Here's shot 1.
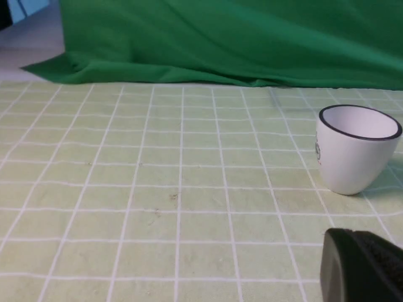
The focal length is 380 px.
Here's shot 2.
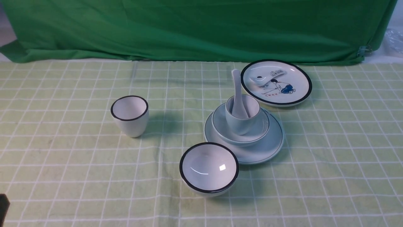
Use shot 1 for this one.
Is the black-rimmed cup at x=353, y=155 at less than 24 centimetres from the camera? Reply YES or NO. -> NO
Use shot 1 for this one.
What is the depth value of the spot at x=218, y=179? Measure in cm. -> Approximately 40.2 centimetres
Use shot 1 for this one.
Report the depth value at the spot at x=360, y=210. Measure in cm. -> Approximately 36.6 centimetres
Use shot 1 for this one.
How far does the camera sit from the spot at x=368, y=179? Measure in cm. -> Approximately 36.6 centimetres
